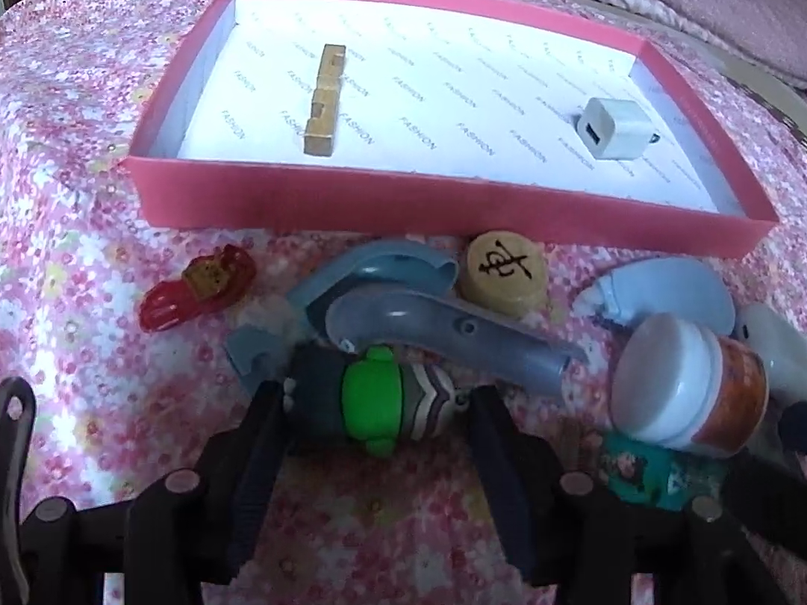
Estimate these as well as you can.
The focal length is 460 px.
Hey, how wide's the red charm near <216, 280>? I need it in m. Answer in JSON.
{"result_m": 0.015}
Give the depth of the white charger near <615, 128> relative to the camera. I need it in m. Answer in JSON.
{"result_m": 0.183}
